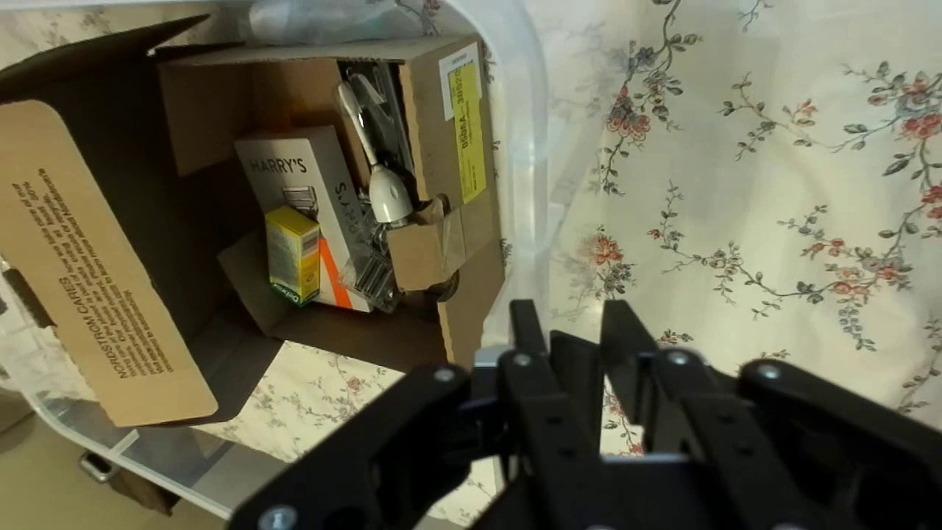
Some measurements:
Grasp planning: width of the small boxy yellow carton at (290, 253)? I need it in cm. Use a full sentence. In reality, the small boxy yellow carton at (290, 253) is 5.4cm wide.
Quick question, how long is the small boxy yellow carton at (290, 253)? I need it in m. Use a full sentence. Judging from the image, the small boxy yellow carton at (290, 253) is about 0.106m long.
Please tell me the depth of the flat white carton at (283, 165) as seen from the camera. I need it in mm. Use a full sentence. From where the picture was taken, the flat white carton at (283, 165) is about 519mm away.
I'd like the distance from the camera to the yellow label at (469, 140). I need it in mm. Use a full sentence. The yellow label at (469, 140) lies at roughly 427mm from the camera.
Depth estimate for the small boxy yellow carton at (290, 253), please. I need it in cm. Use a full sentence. The depth of the small boxy yellow carton at (290, 253) is 54.1cm.
